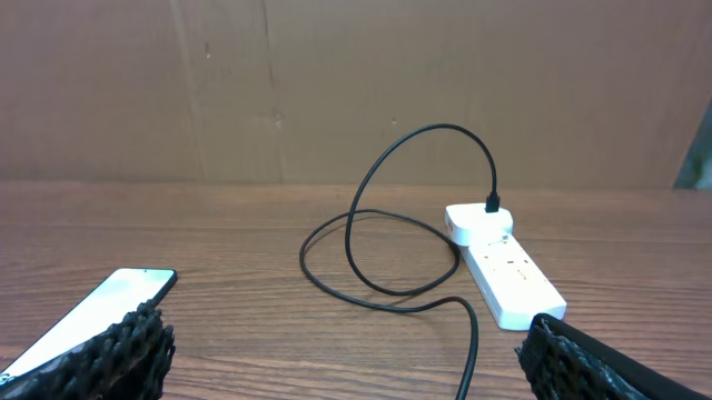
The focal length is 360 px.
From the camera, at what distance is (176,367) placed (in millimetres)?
301

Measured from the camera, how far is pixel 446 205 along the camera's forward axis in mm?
560

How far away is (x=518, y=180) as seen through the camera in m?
0.614

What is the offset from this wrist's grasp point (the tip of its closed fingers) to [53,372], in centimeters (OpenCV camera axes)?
(-5.1, -0.5, -3.3)

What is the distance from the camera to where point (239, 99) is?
1.940 feet

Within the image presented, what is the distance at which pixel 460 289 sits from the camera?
38.1cm

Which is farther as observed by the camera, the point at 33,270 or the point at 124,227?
the point at 124,227

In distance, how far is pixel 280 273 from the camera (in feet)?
1.350

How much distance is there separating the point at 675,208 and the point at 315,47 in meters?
0.594

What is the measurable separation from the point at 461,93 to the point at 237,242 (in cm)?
39.8

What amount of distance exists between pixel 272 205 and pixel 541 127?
0.445 metres

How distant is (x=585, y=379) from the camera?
0.072 metres

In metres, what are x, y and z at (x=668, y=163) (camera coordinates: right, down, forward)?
(0.511, -0.056, 0.579)

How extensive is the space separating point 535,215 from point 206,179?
1.825ft

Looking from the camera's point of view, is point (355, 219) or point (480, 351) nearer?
point (480, 351)

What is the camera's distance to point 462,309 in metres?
0.354

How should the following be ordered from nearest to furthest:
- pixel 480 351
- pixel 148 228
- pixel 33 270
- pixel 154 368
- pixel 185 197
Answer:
pixel 154 368, pixel 480 351, pixel 33 270, pixel 148 228, pixel 185 197

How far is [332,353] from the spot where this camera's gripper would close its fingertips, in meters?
0.238

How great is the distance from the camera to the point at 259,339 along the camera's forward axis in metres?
0.326

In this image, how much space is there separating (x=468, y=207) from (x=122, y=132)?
598 millimetres

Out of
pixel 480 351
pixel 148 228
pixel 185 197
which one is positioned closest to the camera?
pixel 480 351

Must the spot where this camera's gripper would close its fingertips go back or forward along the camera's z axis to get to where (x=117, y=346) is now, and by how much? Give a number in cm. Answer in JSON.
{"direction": "back", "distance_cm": 2.2}

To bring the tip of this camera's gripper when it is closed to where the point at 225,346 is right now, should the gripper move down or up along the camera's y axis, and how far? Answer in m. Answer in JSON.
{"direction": "down", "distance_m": 0.097}

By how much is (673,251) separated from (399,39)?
45.1 cm

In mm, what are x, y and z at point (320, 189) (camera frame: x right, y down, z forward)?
(-55, -16, 622)

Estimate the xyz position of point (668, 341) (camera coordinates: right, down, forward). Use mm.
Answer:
(277, 126, 315)

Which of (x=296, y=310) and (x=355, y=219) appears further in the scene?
(x=355, y=219)
